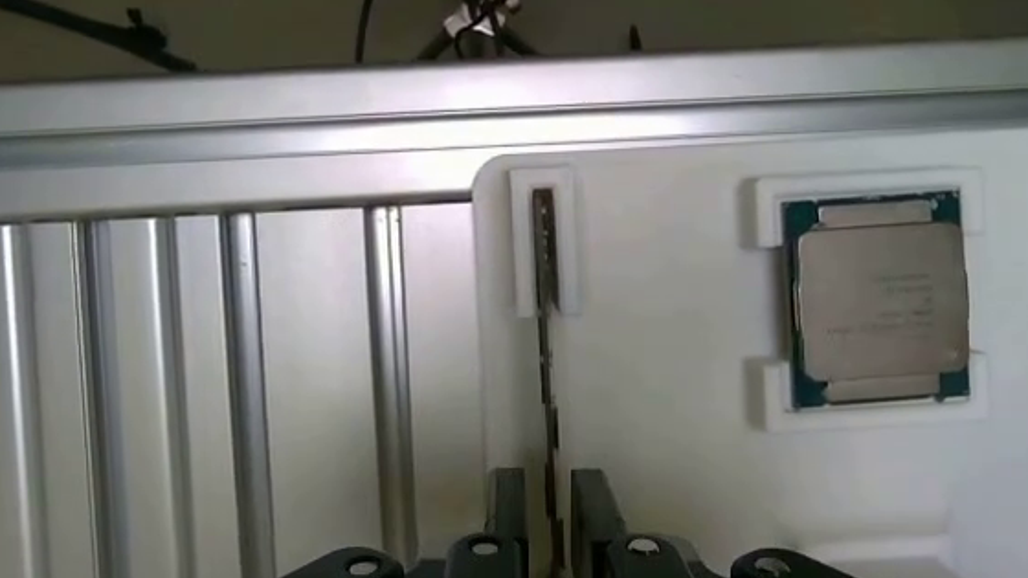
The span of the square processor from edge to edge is 0.04 m.
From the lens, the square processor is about 0.18 m away.
